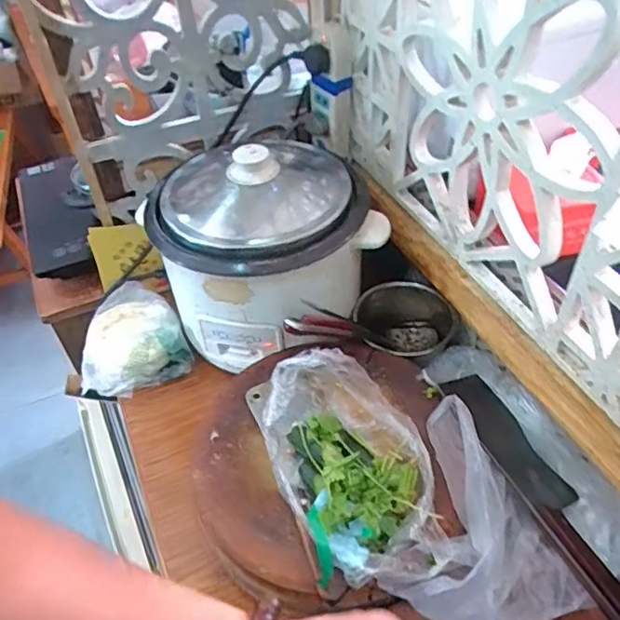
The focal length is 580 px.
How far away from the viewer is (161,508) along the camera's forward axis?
0.69m

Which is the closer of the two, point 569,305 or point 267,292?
point 569,305

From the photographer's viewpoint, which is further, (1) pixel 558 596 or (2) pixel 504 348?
(2) pixel 504 348

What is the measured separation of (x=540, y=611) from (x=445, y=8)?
58.8 cm

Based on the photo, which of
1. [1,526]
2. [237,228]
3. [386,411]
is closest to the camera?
[1,526]

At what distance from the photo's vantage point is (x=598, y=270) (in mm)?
496

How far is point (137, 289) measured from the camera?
87.1 cm

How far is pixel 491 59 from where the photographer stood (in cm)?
54.0

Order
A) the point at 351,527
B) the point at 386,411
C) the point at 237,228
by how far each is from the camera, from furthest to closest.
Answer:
the point at 237,228, the point at 386,411, the point at 351,527

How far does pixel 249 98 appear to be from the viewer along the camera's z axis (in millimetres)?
810

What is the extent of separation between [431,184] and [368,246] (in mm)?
106

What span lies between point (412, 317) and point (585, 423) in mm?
316

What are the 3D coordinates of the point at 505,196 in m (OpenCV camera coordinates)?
(0.199, -0.115, 0.592)

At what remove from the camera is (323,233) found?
0.67 metres

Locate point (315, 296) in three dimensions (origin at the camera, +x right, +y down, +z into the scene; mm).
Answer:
(6, -16, 687)

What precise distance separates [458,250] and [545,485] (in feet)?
0.90

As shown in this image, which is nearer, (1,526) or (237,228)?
(1,526)

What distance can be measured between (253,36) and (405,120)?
24.1 centimetres

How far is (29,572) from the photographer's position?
1.160 feet

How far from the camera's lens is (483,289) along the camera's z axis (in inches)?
26.49

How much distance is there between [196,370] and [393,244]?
321 millimetres

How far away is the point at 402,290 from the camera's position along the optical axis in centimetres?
82.1

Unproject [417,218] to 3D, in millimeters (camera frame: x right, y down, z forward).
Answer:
(140, -119, 759)
